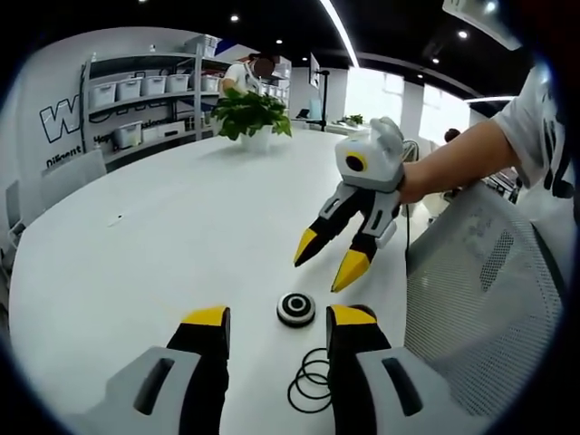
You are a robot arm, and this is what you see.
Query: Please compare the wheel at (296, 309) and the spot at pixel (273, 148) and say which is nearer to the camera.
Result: wheel at (296, 309)
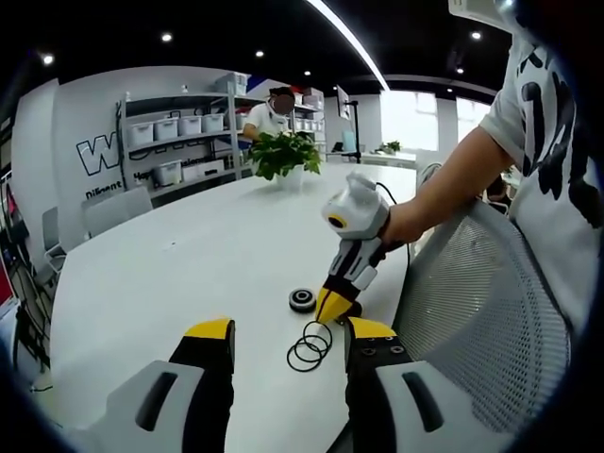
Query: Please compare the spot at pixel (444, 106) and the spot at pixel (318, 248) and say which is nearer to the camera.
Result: spot at pixel (318, 248)
